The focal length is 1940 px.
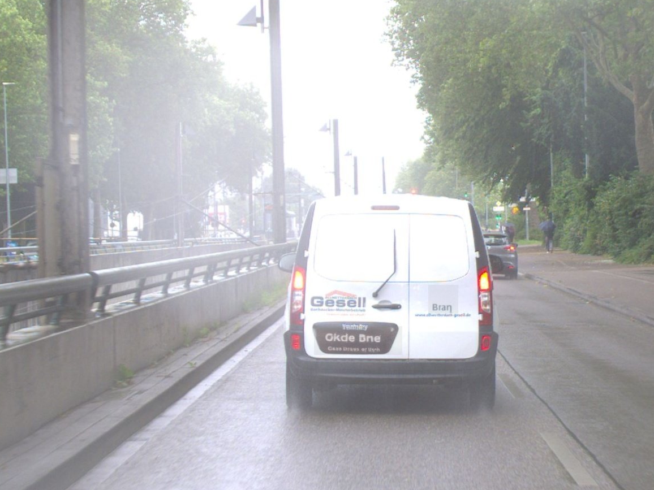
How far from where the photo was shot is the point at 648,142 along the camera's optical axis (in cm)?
7513

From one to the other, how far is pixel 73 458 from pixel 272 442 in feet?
7.10

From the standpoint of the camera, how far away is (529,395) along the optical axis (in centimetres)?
1735

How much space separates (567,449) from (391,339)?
6.97ft

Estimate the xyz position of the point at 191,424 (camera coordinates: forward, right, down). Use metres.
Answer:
(14.98, -1.04, 1.37)

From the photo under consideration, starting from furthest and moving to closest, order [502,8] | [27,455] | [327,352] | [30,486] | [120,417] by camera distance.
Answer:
[502,8]
[327,352]
[120,417]
[27,455]
[30,486]

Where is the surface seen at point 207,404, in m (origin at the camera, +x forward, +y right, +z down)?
(14.92, -0.92, 1.22)

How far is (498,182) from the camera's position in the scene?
587 inches

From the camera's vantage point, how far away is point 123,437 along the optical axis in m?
13.0

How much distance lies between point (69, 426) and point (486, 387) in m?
3.46

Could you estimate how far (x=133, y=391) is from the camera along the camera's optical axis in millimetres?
16193

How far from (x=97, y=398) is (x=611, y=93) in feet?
208

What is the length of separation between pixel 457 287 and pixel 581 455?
2.46m

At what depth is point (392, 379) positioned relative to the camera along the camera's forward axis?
1501 centimetres

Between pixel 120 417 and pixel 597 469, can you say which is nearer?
pixel 597 469

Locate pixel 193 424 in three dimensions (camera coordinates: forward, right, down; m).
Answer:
(15.05, -1.03, 1.38)

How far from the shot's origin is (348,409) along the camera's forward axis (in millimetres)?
16134

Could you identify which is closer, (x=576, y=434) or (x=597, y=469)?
(x=597, y=469)

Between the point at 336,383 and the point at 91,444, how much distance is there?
3106 mm

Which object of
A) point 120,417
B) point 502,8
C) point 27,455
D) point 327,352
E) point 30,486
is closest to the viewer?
point 30,486

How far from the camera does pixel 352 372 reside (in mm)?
14992

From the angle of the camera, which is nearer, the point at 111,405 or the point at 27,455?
the point at 27,455

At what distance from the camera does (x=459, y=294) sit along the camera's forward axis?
15.0m
